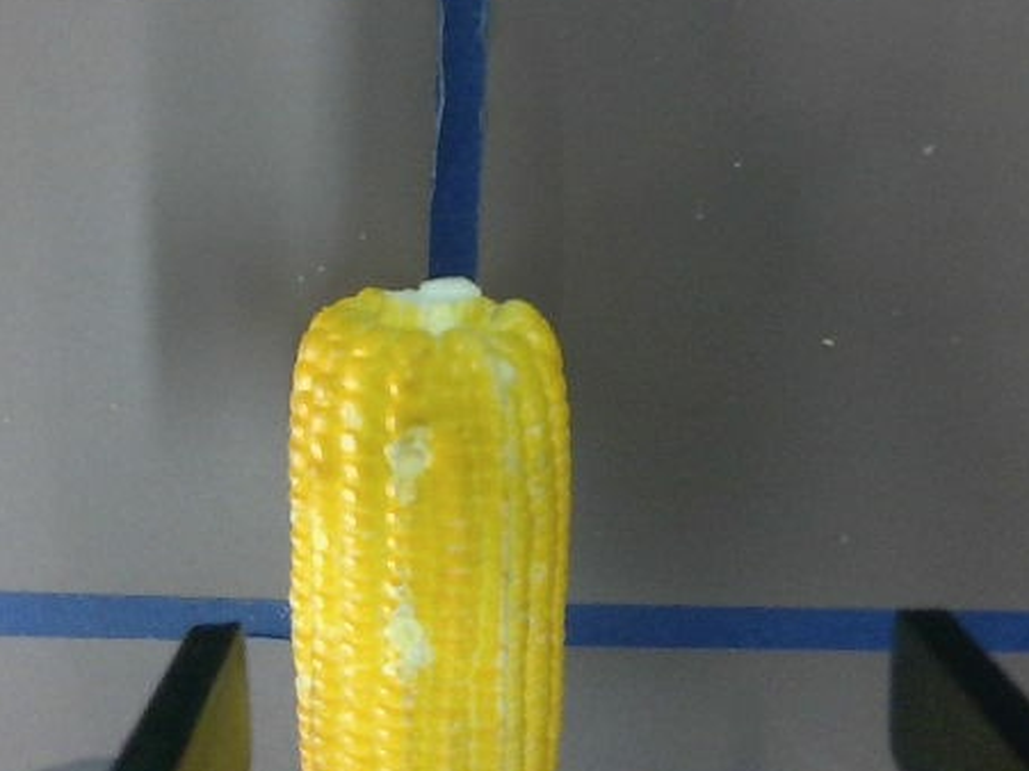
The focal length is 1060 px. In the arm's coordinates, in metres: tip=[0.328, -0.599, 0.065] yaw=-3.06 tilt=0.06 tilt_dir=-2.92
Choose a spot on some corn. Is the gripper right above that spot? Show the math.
Corn: pixel (430, 411)
Going straight down, the gripper lands at: (543, 579)
Gap right in the image ≈ -0.018 m
Gap up in the image ≈ 0.033 m
Image right, in the arm's axes = (cos(yaw), sin(yaw)) = (cos(-3.06), sin(-3.06)) = (-0.997, -0.082)
Image up, in the arm's axes = (-sin(yaw), cos(yaw)) = (0.082, -0.997)
Move = gap right × image right + gap up × image up = -0.018 × (-0.997, -0.082) + 0.033 × (0.082, -0.997) = (0.021, -0.031) m
Target = tip + move = (0.328, -0.599) + (0.021, -0.031) = (0.349, -0.630) m
Distance to move = √(0.021² + (-0.031)²) = 0.037 m
Lined up (within 0.02 m)? 0.037 ≥ 0.02, so no
